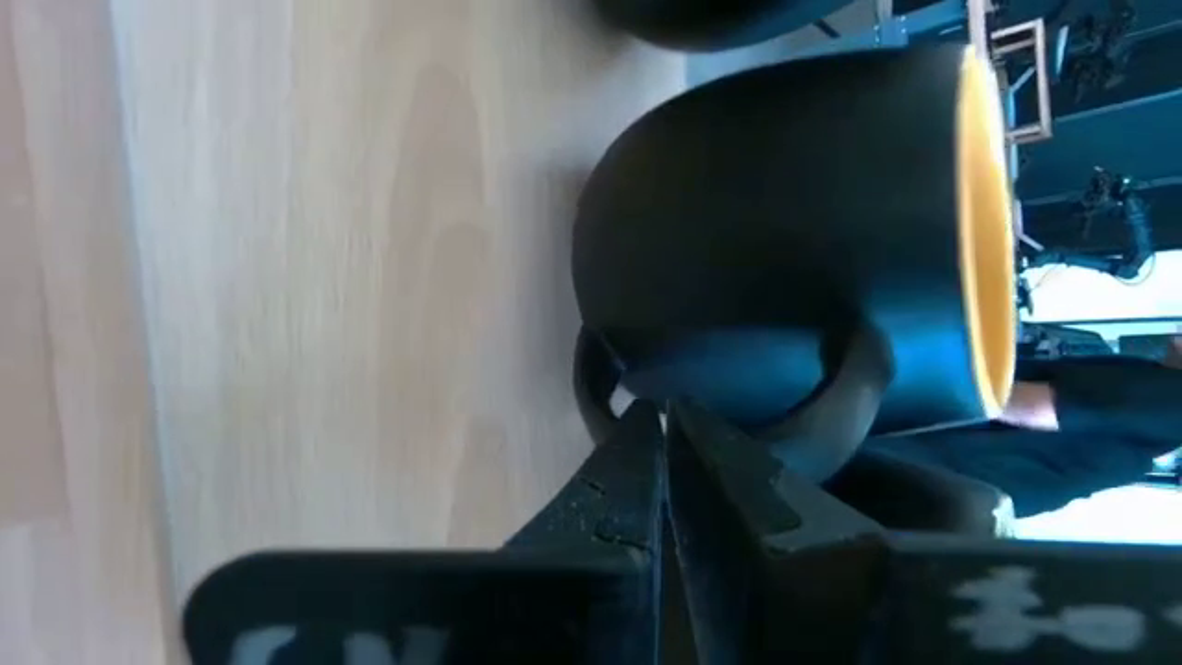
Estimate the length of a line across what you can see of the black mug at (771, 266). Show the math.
Actual size ≈ 11.6 cm
Opposite edges: (575, 276), (1012, 255)
Size in pixels = √((1012 - 575)² + (276 - 255)²) = 438 px
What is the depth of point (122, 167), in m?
0.106
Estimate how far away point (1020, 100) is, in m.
2.275
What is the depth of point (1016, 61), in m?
2.238
